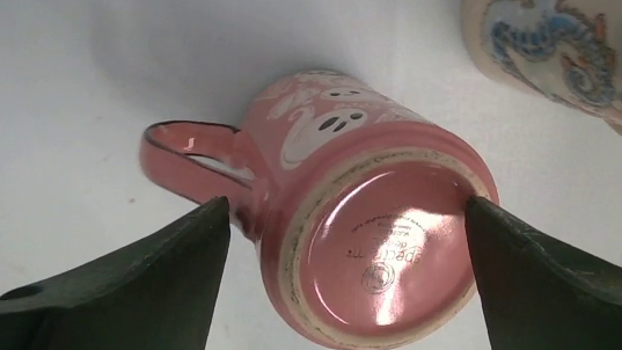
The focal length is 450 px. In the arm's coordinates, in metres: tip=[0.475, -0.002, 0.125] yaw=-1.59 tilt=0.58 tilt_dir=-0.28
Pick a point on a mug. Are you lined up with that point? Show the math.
Mug: at (346, 189)
Going straight down, the gripper lands at: (346, 206)
Offset right in the image ≈ -0.001 m
Offset up in the image ≈ 0.013 m
Image right, in the arm's axes = (cos(yaw), sin(yaw)) = (cos(-1.59), sin(-1.59)) = (-0.019, -1.000)
Image up, in the arm's axes = (-sin(yaw), cos(yaw)) = (1.000, -0.019)
Move = offset right · image right + offset up · image up = -0.001 · (-0.019, -1.000) + 0.013 · (1.000, -0.019) = (0.013, 0.001) m
Target = tip + move = (0.475, -0.002) + (0.013, 0.001) = (0.488, -0.001) m
Length of the move = √(0.013² + 0.001²) = 0.013 m
Lined up (within 0.02 m)? 0.013 < 0.02, so yes
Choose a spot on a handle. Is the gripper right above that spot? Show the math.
Handle: at (172, 144)
Going straight down, the gripper lands at: (346, 206)
Offset right in the image ≈ -0.067 m
Offset up in the image ≈ 0.006 m
Image right, in the arm's axes = (cos(yaw), sin(yaw)) = (cos(-1.59), sin(-1.59)) = (-0.019, -1.000)
Image up, in the arm's axes = (-sin(yaw), cos(yaw)) = (1.000, -0.019)
Move = offset right · image right + offset up · image up = -0.067 · (-0.019, -1.000) + 0.006 · (1.000, -0.019) = (0.007, 0.067) m
Target = tip + move = (0.475, -0.002) + (0.007, 0.067) = (0.482, 0.065) m
Length of the move = √(0.007² + 0.067²) = 0.067 m
Lined up (within 0.02 m)? 0.067 ≥ 0.02, so no
